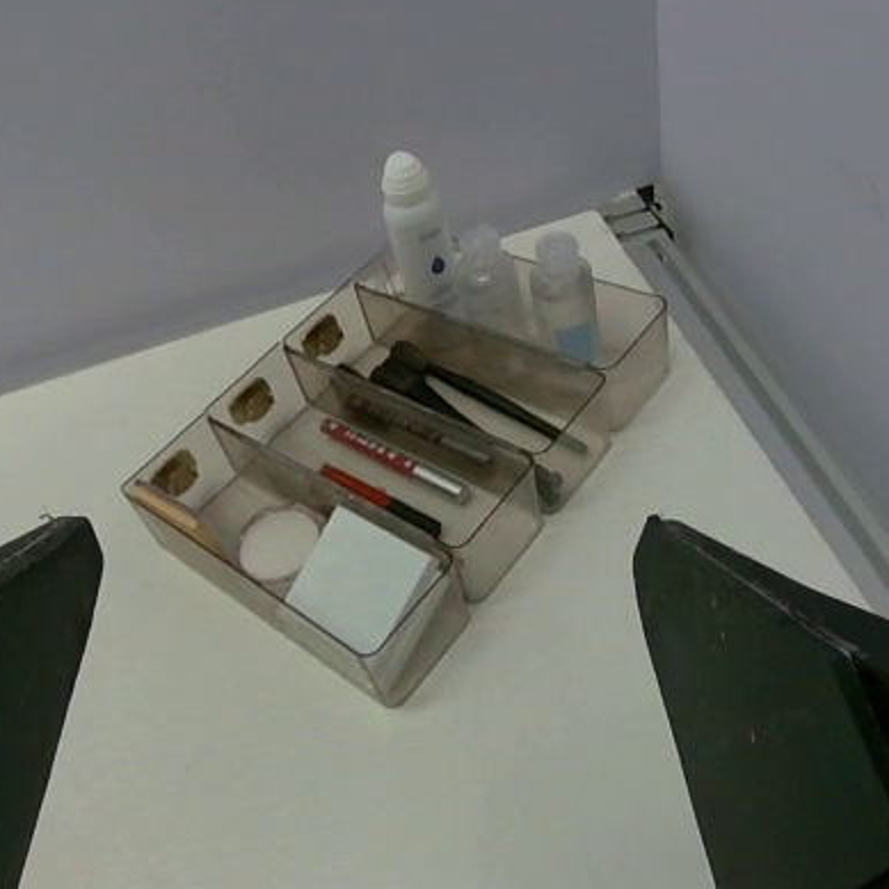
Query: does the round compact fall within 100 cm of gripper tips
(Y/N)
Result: Y.
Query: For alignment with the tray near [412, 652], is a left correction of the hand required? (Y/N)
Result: N.
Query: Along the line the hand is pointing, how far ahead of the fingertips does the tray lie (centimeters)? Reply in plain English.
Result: Counting only the direction the gripper points, the tray is ahead of the jaw tips by 14.1 cm.
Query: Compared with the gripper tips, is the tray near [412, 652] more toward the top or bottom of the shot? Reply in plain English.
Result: The tray near [412, 652] is nearer the bottom of the shot than the gripper tips.
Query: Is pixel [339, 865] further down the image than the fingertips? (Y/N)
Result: Y.
